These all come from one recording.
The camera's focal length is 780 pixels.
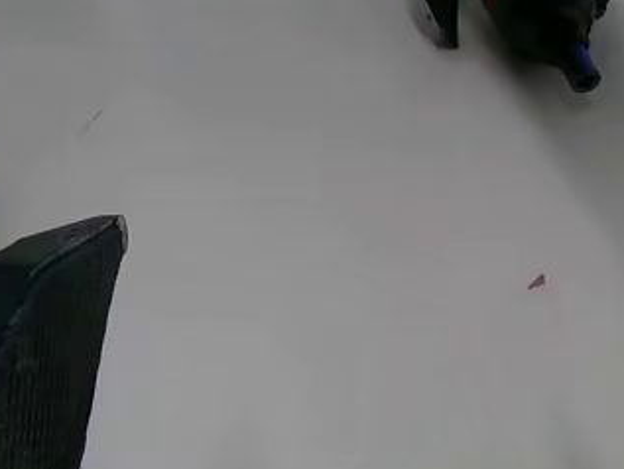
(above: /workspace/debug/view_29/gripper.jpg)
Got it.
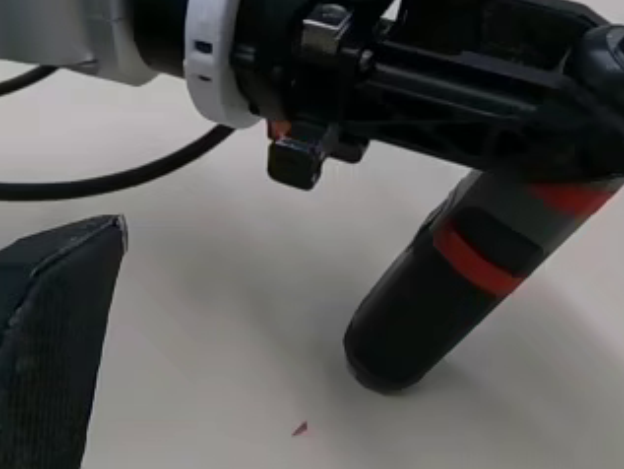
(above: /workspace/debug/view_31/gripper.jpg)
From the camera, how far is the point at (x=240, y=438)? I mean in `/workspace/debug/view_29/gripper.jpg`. 19.5 cm
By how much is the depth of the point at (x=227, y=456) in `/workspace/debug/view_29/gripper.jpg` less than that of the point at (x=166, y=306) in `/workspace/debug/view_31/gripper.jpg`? 10.2 cm
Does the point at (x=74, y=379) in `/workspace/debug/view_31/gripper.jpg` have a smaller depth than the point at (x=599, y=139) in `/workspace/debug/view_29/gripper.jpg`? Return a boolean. true
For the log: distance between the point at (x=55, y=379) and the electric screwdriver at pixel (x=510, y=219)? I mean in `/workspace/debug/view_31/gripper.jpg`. 15.0 cm
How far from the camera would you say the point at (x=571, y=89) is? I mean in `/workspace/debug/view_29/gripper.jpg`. 26.3 cm
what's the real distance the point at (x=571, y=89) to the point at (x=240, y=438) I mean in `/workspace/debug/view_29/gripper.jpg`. 16.1 cm
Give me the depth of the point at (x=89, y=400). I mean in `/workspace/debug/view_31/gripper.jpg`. 9.1 cm
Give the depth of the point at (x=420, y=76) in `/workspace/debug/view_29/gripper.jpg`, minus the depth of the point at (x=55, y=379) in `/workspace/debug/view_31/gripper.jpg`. 19.2 cm
